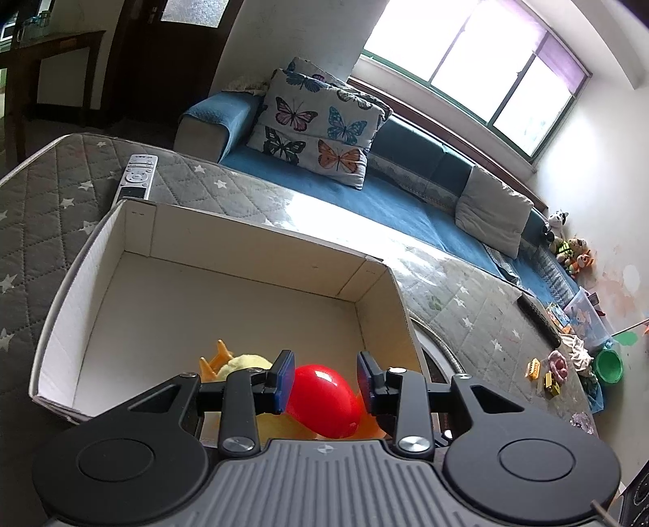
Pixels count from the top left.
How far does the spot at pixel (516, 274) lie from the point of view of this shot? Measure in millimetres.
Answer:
Its depth is about 1688 mm.
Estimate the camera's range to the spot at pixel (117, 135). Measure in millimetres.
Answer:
I'd say 1402 mm.
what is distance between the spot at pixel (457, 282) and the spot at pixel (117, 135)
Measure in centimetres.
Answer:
Roughly 204.4 cm in a straight line.
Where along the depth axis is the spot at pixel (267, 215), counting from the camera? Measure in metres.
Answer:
I'd estimate 0.412 m.
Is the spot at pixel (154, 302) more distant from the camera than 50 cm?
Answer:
No.
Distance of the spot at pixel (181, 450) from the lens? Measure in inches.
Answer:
It's about 2.1 in away.
